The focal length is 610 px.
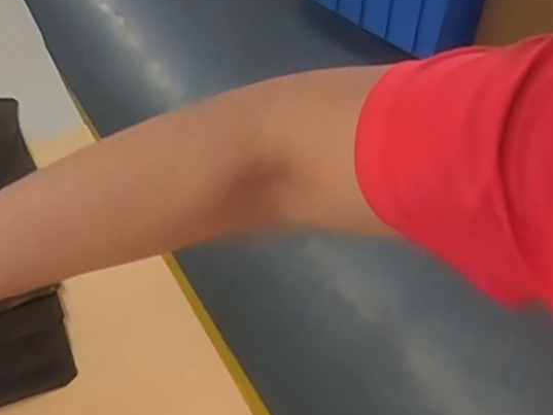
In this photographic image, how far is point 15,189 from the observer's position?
312 mm

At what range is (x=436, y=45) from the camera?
259.3 centimetres

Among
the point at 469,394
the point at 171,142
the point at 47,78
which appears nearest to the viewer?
the point at 171,142

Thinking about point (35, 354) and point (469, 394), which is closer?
point (35, 354)

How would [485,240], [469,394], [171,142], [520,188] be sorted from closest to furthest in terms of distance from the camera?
[520,188], [485,240], [171,142], [469,394]

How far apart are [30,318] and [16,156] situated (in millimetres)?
214

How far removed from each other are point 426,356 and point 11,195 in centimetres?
115.4

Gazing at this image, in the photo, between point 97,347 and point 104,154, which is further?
point 97,347

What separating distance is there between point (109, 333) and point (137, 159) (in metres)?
0.16

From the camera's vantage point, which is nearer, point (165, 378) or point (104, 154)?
point (104, 154)

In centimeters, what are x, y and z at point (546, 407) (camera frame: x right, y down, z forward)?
(55.3, 41.3, 127.8)

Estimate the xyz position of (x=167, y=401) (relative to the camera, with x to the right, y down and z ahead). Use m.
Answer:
(-0.074, 0.131, 0.400)

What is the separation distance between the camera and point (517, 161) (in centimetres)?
24.3

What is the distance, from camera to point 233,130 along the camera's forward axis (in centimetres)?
32.2

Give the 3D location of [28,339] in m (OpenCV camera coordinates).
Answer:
(-0.176, 0.094, 0.417)

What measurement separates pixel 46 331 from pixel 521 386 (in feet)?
3.72

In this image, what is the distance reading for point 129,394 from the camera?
0.40 meters

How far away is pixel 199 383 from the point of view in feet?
1.34

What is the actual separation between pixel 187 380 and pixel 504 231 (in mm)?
246

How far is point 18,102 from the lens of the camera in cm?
64.6

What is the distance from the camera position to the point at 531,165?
238 mm

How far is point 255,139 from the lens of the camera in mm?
320
